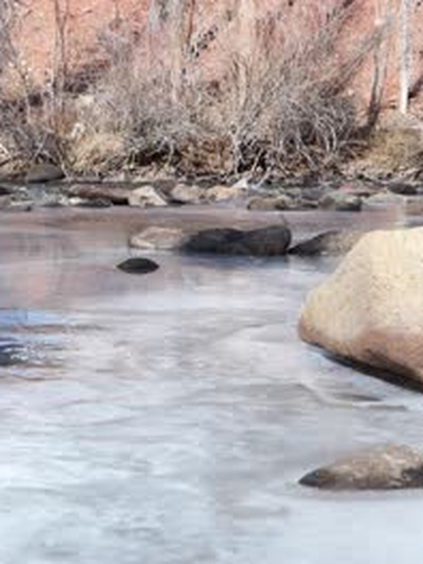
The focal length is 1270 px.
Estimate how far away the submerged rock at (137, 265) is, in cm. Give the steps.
Opposite edges: (116, 265), (159, 265)
True size ≈ 30.1 cm
Apparent size = 159 − 116 = 43 px
Distance = focal length × true size ÷ apparent size = 1270 × 30.1 ÷ 43 = 889.0 cm
